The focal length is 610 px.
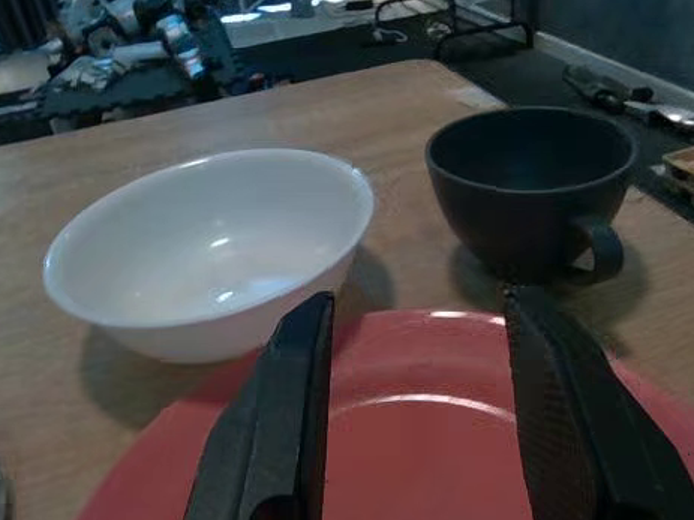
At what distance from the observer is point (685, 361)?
0.252 meters

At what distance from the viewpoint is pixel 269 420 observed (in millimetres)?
74

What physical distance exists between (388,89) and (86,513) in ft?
1.452

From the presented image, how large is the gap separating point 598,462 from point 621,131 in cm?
25.2

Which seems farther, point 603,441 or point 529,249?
point 529,249

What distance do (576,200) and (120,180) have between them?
13.71 inches

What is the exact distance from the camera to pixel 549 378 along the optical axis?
0.278ft

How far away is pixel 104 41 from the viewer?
1.623 m

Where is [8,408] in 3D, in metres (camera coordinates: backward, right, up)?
(-0.282, -0.154, -0.067)

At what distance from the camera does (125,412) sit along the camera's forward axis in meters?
0.269

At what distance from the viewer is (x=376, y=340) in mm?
262

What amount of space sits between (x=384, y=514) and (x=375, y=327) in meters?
0.081

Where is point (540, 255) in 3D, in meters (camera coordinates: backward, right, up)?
(-0.279, 0.088, 0.002)

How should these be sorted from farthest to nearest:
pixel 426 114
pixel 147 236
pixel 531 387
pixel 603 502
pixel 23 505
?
1. pixel 426 114
2. pixel 147 236
3. pixel 23 505
4. pixel 531 387
5. pixel 603 502

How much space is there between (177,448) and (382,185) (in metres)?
0.227

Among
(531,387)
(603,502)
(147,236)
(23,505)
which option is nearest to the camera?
(603,502)

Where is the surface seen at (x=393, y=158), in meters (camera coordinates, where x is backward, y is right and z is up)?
(-0.438, 0.033, 0.073)

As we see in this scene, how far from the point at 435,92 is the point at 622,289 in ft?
0.986

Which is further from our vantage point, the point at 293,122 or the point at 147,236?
the point at 293,122

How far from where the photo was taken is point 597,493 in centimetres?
6.8

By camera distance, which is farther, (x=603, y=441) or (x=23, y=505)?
(x=23, y=505)

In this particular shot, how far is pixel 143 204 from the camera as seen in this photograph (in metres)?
0.344

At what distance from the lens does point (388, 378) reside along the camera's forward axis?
0.824 feet
